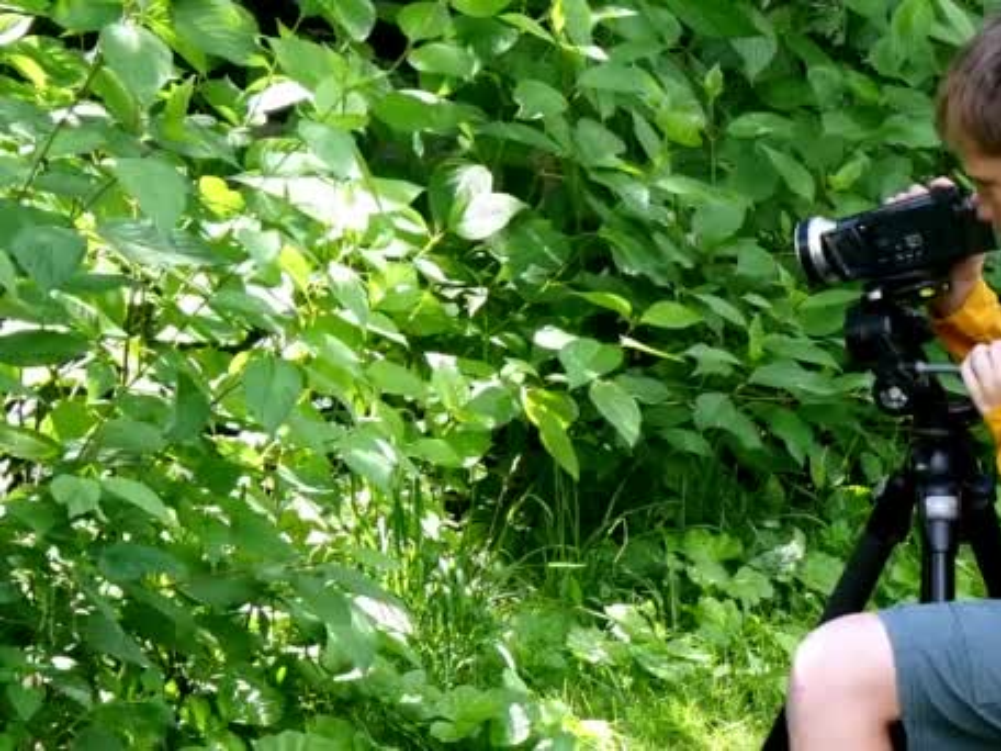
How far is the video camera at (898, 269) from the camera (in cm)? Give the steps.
Opposite edges: (799, 222), (908, 412)
True span ≈ 28.9 cm
Span in the image = sqrt((908 - 799)^2 + (412 - 222)^2) = 219 px
Focal length ≈ 2210 px
Distance = focal length * true span / span in the image = 2210 * 28.9 / 219 = 291.6 cm
